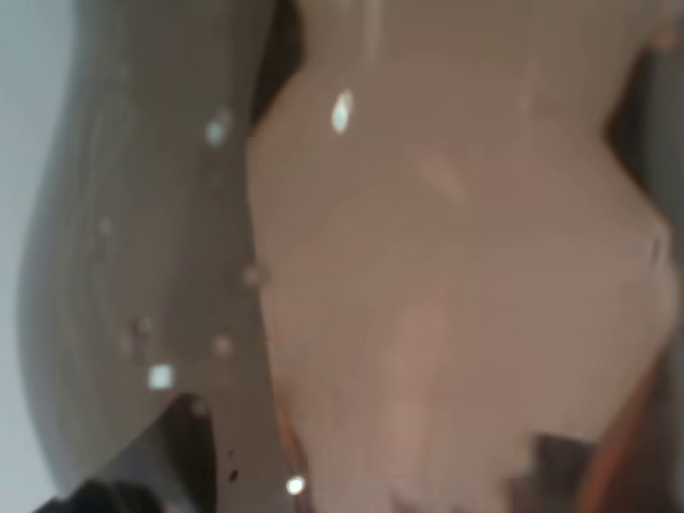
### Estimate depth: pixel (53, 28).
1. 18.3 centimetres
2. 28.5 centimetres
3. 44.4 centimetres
2

